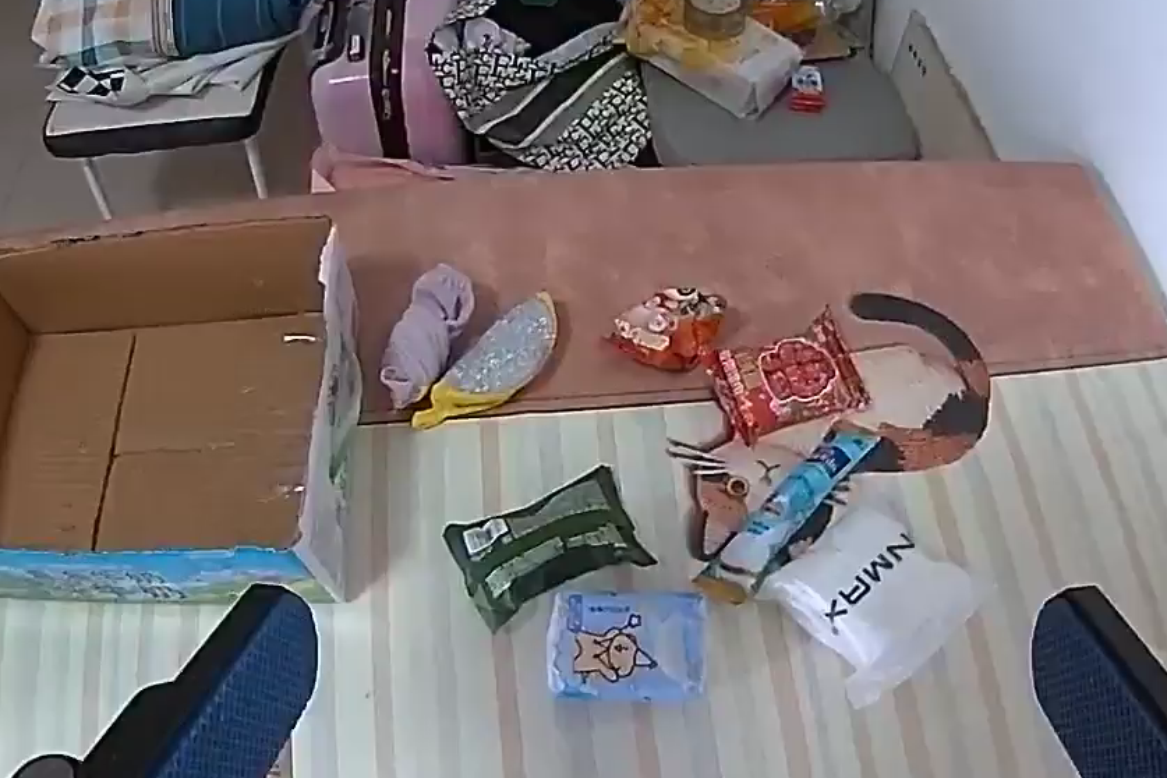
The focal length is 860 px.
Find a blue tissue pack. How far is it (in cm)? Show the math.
Position in the image: (625, 646)
Edges: (547, 643), (704, 647)
Size in pixels = sqrt((704 - 547)^2 + (647 - 643)^2) = 157 px
Actual size: about 10.1 cm
Depth = focal length * actual size / size in pixels = 860 * 10.1 / 157 = 55.3 cm
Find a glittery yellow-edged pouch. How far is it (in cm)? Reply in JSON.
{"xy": [497, 360], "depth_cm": 63.8}
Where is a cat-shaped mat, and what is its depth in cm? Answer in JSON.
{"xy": [906, 402], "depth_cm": 67.5}
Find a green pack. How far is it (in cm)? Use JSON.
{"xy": [545, 543], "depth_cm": 56.6}
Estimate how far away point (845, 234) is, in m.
0.762
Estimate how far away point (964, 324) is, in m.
0.722
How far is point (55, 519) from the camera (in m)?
0.545
